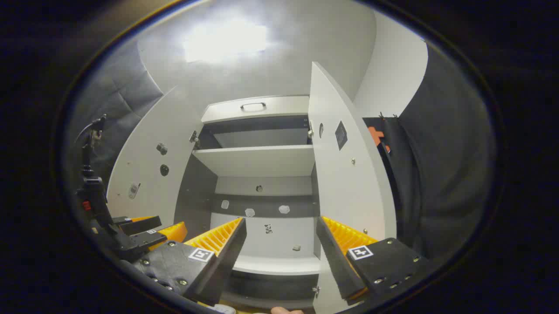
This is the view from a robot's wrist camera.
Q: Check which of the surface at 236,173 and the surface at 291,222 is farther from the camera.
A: surface at 236,173
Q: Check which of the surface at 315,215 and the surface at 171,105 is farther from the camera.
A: surface at 315,215
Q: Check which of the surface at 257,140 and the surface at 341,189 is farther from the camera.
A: surface at 257,140
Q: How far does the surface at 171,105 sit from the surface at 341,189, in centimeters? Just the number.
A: 58.8
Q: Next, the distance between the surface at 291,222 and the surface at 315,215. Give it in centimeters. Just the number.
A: 12.2
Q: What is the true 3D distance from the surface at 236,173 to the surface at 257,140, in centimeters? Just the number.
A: 22.1
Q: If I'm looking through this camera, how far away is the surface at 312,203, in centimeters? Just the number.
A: 61.1
